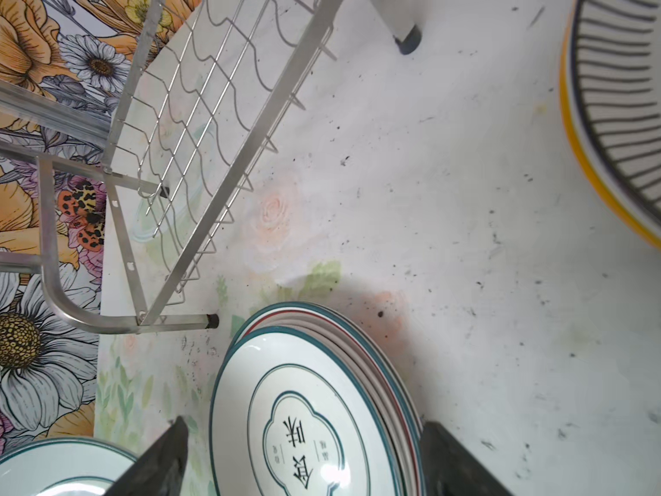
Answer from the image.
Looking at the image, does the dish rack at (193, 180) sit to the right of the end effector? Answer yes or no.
no
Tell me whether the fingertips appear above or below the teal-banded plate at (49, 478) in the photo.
The fingertips appear above the teal-banded plate at (49, 478) in the photo.
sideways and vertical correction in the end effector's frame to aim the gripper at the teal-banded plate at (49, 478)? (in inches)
Shift 6.7 in to the left and 4.5 in down.
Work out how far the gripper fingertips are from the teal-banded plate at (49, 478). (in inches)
Something like 8.3 in.
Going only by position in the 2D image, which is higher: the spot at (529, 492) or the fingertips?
In the 2D image, the fingertips appear higher than the spot at (529, 492).
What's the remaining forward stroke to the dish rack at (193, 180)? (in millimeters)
The dish rack at (193, 180) is 352 mm ahead.
